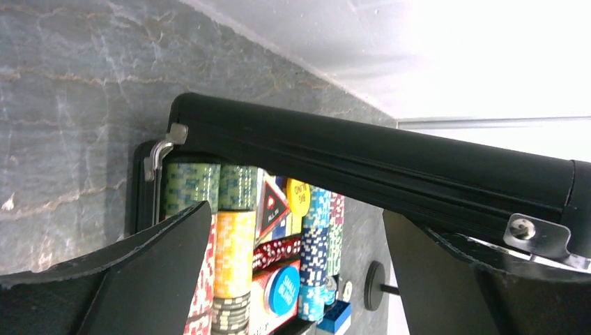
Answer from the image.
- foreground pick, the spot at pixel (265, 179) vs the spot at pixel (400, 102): The spot at pixel (265, 179).
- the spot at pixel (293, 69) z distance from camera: 37.5 cm.
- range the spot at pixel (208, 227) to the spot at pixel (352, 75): 36.5 cm.
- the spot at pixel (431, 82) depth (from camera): 46.5 cm.
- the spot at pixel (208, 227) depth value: 14.3 cm.
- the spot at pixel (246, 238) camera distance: 24.3 cm.
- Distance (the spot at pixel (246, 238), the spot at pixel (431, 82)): 38.2 cm.
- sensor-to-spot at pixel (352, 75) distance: 44.5 cm.
